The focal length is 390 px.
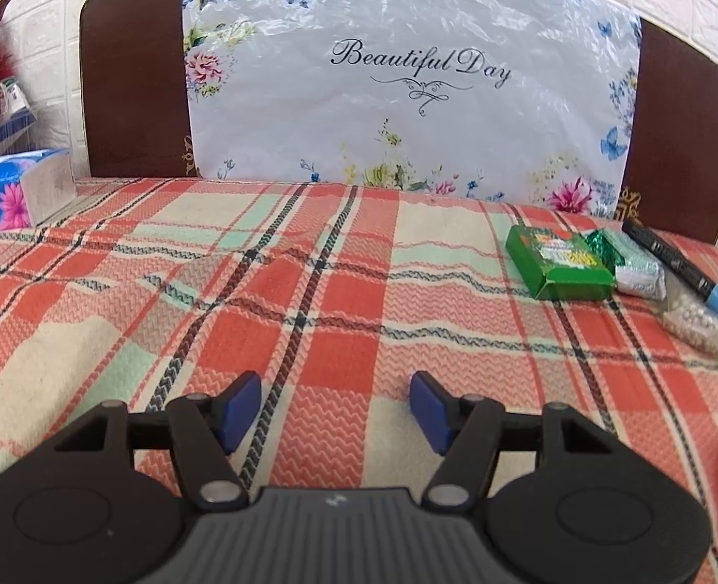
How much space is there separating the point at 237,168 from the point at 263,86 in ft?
0.298

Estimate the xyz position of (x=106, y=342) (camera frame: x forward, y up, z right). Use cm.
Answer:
(14.5, -2.3, -11.3)

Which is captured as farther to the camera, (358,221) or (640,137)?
(640,137)

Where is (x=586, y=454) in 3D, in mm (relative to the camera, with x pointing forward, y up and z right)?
(67, -35, 49)

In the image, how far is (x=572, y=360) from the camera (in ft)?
0.560

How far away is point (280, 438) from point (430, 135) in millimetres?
302

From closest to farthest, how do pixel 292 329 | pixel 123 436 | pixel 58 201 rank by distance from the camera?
pixel 123 436 → pixel 292 329 → pixel 58 201

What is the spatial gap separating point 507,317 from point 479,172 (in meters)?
0.206

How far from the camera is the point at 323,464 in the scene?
12.4 cm

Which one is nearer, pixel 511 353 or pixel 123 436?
pixel 123 436

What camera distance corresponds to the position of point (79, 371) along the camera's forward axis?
0.127 metres

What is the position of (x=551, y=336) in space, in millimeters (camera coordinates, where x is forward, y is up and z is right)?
(185, -23, 102)

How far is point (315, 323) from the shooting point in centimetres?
18.4

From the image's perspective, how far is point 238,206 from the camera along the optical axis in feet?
0.962

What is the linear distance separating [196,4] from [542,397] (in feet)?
1.372

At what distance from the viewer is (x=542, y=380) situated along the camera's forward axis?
0.159m

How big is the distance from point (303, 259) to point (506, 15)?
0.290 metres

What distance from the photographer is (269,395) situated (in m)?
0.148

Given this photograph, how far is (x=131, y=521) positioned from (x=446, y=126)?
1.187ft

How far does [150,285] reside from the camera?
0.592 feet

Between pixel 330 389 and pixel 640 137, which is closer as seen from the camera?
pixel 330 389

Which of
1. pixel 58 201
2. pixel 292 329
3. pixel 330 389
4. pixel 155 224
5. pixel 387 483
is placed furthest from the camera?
pixel 58 201

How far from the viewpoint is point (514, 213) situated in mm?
317
